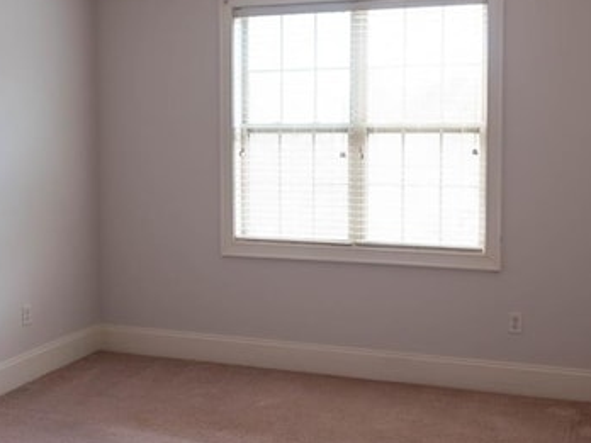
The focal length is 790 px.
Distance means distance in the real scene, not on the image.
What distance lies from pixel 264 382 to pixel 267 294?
1.80 ft

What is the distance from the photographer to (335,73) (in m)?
4.53

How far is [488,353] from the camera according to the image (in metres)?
4.37

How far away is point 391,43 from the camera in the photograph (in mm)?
4389

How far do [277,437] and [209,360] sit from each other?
1258 mm

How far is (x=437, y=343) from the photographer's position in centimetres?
446

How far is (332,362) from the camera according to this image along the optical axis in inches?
184

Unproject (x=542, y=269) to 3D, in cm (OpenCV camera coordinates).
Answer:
(132, 25, 422)

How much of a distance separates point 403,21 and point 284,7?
28.4 inches

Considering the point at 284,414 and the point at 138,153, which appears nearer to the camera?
the point at 284,414

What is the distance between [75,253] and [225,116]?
128 cm

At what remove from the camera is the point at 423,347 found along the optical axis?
14.7 ft

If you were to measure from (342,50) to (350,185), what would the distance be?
2.59ft

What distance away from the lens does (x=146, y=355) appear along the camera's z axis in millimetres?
5067

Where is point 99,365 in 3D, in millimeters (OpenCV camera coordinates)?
(-1195, 876, 4840)

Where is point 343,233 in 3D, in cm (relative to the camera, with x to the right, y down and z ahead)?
(28, 7, 463)

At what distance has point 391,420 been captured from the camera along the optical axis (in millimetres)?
3959

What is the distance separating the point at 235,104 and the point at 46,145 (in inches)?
45.0

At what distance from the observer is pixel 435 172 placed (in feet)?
14.4

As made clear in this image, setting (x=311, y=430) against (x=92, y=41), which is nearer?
(x=311, y=430)
